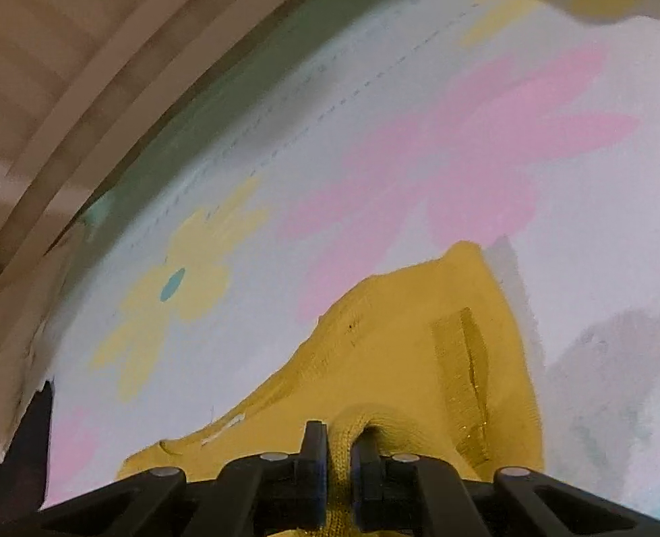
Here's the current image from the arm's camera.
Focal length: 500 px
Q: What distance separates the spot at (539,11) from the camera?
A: About 39 cm
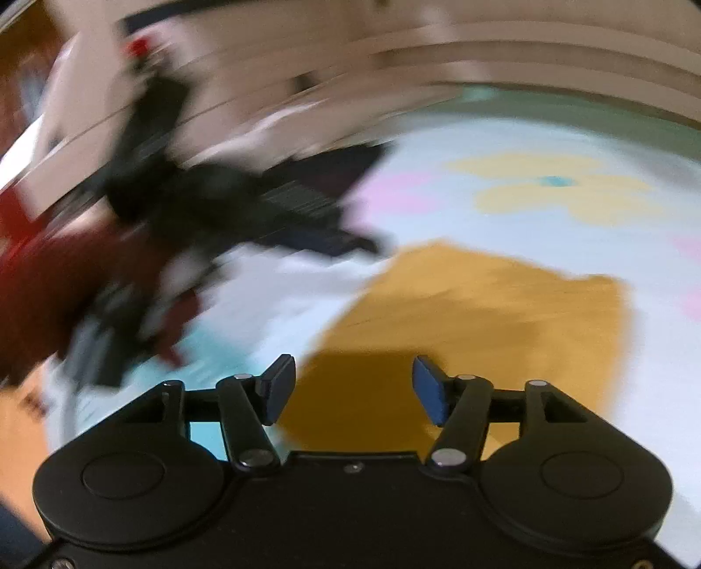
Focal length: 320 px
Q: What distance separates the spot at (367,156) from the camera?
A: About 59 cm
